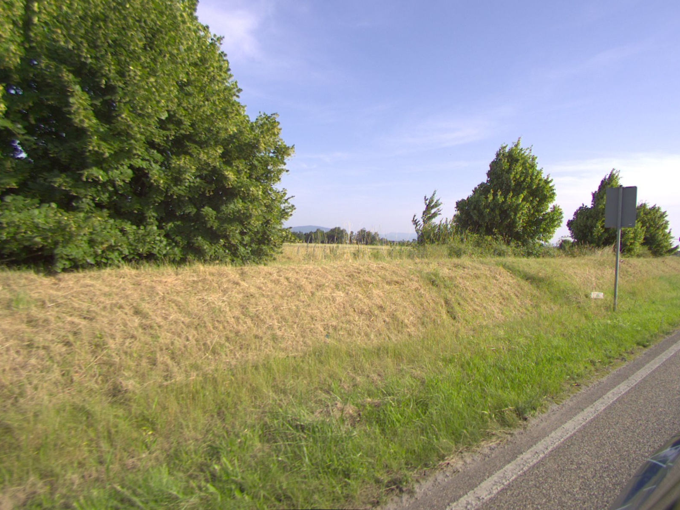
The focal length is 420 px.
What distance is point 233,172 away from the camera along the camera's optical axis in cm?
534

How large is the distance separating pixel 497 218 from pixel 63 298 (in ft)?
50.5

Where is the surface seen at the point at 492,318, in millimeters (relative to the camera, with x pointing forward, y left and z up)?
(7399, -2620, -1053)

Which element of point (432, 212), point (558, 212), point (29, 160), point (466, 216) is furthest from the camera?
point (432, 212)

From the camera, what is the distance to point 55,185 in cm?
484

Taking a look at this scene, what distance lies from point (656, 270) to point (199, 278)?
19.1 metres

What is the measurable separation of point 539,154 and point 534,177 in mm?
947

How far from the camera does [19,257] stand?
493cm

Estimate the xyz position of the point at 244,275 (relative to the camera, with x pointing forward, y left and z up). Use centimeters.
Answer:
(553, 127, -26)

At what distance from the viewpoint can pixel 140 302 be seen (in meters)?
4.16

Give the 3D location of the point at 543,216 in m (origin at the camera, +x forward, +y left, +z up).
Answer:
(16.62, -7.82, 1.45)

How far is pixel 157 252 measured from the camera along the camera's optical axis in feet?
18.0

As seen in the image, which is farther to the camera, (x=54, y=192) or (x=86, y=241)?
(x=54, y=192)

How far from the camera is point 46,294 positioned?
379 cm

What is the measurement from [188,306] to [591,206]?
32780mm

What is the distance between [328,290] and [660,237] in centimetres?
4416

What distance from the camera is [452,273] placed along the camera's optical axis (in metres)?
8.36

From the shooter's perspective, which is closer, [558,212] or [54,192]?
[54,192]

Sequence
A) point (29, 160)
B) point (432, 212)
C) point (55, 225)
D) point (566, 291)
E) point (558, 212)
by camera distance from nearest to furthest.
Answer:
point (55, 225), point (29, 160), point (566, 291), point (558, 212), point (432, 212)

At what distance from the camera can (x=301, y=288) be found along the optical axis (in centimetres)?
566

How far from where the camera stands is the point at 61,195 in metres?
5.02

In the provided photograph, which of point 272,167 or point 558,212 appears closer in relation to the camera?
point 272,167

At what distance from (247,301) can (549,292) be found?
7694mm
